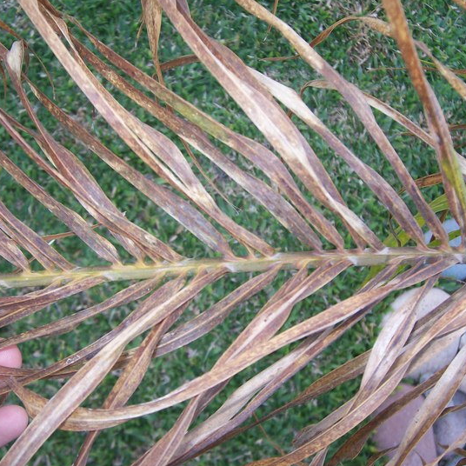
Which of the white stone at column 456, row 242 and the brown leaflet at column 262, row 349 is at the greater distance from the camera? The white stone.
Give the 3D distance separating the white stone at column 456, row 242 and the brown leaflet at column 262, row 349. Answer in cm. A rough figure will do. Write numbers in words. Twenty-nine centimetres.
